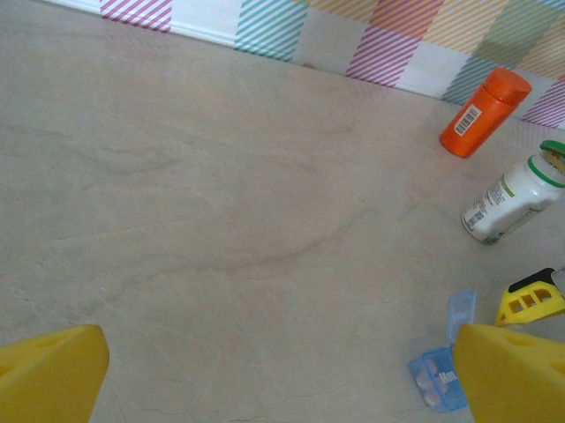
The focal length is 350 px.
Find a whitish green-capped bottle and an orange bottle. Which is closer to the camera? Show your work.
Whitish green-capped bottle: at (516, 198), depth ≈ 33.4 cm
Orange bottle: at (484, 115), depth ≈ 43.0 cm
Depths: 33.4 < 43.0
Answer: whitish green-capped bottle
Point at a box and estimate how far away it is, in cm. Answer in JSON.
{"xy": [437, 379], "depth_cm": 24.6}
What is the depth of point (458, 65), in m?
0.54
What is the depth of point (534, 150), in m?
0.56
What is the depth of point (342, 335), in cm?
26.6
